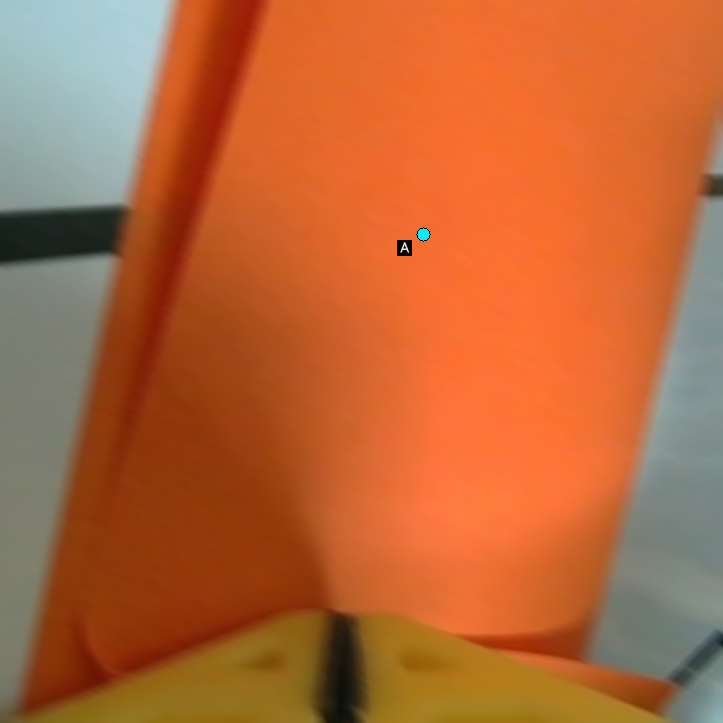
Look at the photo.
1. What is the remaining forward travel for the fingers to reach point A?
2.4 cm
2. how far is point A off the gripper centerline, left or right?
0.9 cm to the right
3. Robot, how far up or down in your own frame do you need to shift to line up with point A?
3.8 cm up
